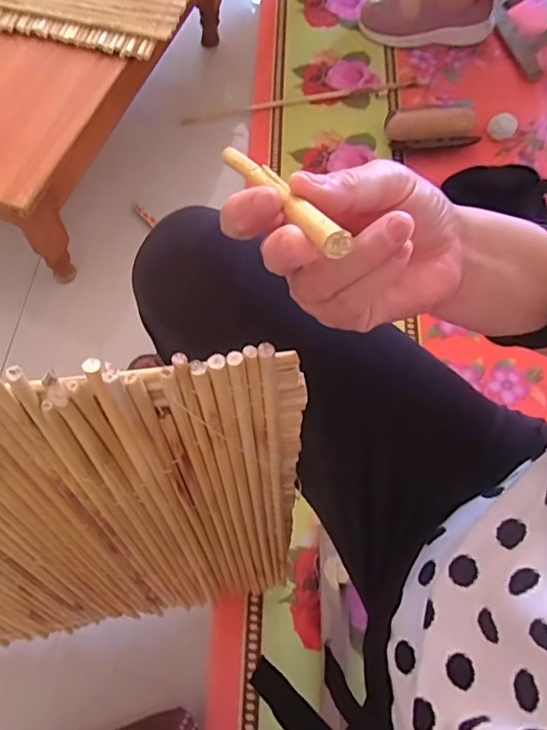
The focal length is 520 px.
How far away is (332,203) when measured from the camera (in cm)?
21.9

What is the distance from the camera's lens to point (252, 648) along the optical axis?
686 mm

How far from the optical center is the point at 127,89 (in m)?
0.758

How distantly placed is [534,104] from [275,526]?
0.994 meters

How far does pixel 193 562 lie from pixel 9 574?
0.585 feet

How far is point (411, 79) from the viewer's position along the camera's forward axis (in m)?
1.063

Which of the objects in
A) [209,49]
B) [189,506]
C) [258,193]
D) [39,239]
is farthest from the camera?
[209,49]

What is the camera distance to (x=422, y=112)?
96.2 cm

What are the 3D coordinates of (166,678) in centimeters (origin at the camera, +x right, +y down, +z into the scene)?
(-17.5, 49.2, 82.9)

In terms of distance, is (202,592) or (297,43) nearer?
(202,592)

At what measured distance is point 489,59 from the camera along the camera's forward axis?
1086 mm

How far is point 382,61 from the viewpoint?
1.085 meters

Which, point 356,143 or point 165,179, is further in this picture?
point 165,179

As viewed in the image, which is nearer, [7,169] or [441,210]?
[441,210]

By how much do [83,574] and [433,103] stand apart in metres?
1.035

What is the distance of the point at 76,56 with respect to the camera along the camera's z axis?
2.442ft

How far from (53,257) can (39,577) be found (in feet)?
1.587

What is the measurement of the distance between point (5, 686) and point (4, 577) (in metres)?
0.419

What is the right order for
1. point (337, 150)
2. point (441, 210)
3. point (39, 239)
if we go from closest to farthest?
1. point (441, 210)
2. point (39, 239)
3. point (337, 150)

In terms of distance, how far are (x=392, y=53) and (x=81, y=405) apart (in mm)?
1110

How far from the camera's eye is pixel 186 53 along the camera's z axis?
107.4 centimetres

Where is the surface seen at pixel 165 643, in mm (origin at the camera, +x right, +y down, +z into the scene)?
(-174, 432, 818)

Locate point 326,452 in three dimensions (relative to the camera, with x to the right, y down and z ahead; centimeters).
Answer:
(3.7, 6.7, 42.0)
